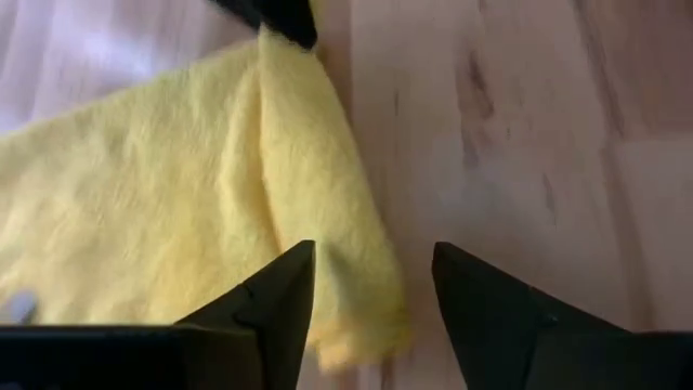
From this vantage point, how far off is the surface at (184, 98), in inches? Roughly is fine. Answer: 6 inches
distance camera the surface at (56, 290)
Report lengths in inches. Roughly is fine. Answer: 6 inches
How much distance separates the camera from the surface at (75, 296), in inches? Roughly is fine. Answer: 6 inches
